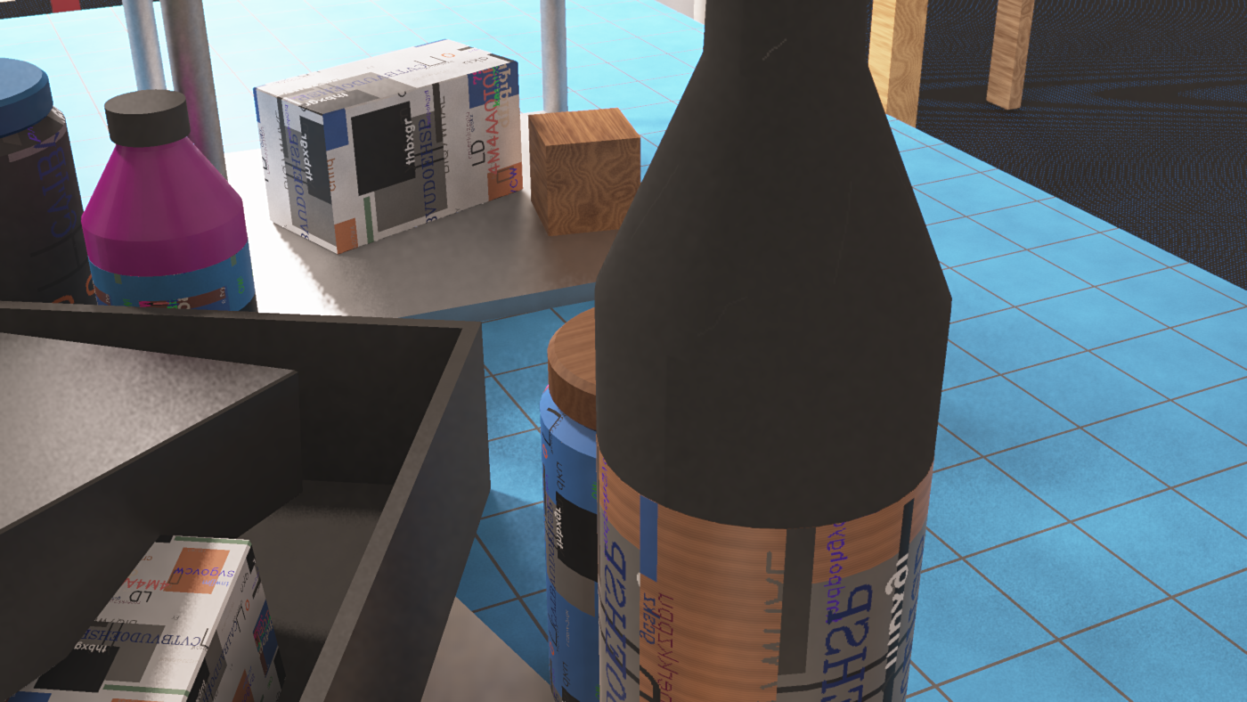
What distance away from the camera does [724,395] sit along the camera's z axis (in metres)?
0.276

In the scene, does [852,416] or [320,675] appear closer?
[852,416]

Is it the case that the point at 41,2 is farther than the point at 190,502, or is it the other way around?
the point at 41,2

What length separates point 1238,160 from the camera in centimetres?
318.2

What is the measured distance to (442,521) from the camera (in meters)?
0.482

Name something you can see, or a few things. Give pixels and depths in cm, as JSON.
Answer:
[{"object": "box", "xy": [389, 142], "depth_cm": 74.8}]

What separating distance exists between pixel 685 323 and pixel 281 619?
27.3cm

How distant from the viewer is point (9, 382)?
1.445 feet

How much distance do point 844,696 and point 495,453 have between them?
30.1cm

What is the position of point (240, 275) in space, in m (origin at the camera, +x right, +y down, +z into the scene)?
(-0.153, -0.030, 0.566)

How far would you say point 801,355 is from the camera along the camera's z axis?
0.271 m

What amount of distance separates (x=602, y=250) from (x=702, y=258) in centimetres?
48.1

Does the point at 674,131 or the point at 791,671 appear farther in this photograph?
the point at 791,671

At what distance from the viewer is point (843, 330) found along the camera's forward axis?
27.2cm

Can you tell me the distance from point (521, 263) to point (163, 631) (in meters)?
0.393

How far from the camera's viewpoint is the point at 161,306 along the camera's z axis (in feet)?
1.802

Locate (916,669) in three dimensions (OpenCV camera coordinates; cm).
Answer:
(9.8, 10.7, 47.5)

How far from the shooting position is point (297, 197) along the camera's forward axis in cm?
75.8
